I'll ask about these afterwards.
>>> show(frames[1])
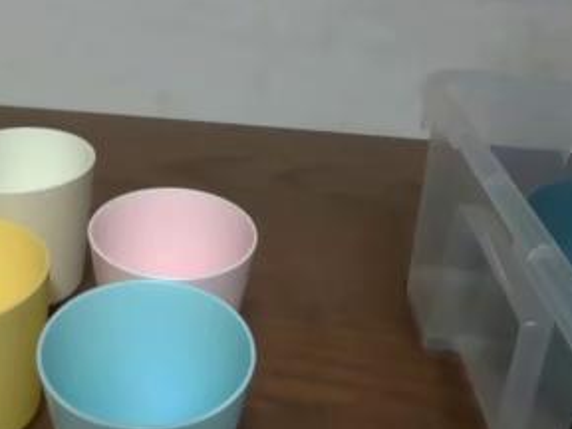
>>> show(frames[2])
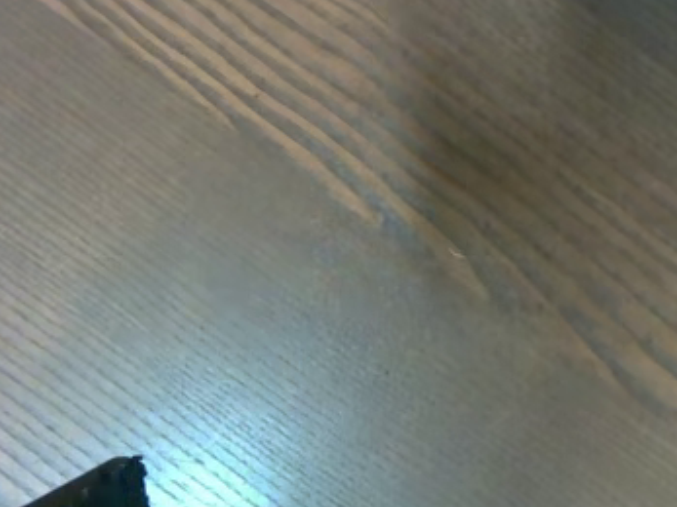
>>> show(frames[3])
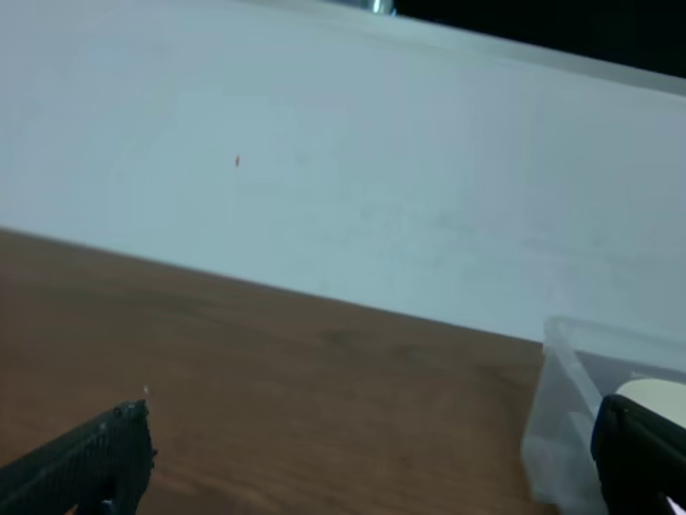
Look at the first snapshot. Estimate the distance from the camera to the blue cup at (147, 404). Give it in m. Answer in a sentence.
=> The depth of the blue cup at (147, 404) is 0.284 m.
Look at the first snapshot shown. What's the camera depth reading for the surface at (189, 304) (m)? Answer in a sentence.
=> The range from the camera to the surface at (189, 304) is 0.266 m.
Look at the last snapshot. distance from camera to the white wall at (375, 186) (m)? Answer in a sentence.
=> Looking through the camera, the white wall at (375, 186) is about 0.608 m away.
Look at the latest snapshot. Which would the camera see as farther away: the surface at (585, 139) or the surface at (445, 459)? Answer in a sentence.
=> Depth comparison of the surface at (585, 139) and the surface at (445, 459): the farther is the surface at (585, 139).
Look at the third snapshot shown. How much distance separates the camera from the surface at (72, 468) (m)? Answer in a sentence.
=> Seen from the camera, the surface at (72, 468) lies at a depth of 0.073 m.
